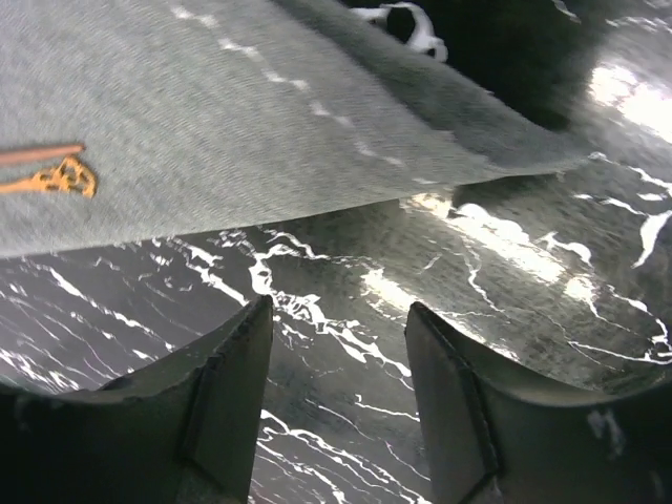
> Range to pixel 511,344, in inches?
7.6 inches, roughly.
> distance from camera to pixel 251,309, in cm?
I'd say 13.3 centimeters.
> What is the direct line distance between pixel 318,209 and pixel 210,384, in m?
About 0.104 meters, straight-line.
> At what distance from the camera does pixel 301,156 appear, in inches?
Depth: 6.6 inches.
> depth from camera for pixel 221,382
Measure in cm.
8.7 centimeters.
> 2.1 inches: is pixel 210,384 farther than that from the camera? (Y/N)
Y.
